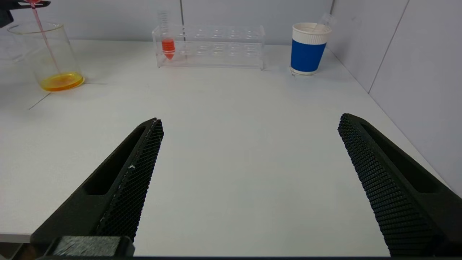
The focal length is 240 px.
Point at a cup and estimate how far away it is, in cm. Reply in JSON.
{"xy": [308, 39], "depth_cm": 45.1}
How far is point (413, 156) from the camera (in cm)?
31.8
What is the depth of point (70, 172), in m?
0.28
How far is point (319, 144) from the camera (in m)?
0.33
